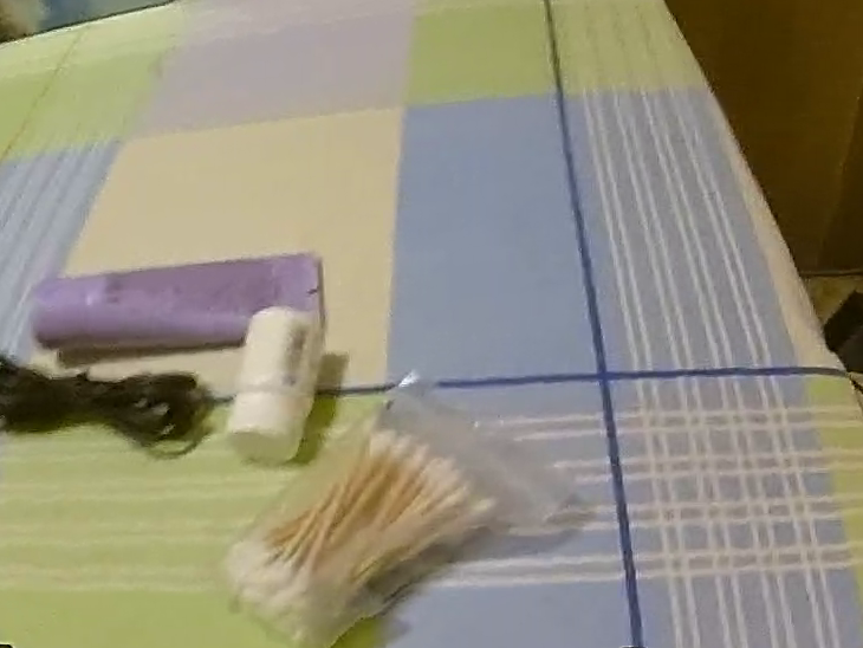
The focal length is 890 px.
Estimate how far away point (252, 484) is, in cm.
29.5
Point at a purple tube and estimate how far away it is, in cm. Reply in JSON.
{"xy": [175, 304], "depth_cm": 32.3}
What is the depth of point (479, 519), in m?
0.267
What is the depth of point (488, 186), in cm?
35.9
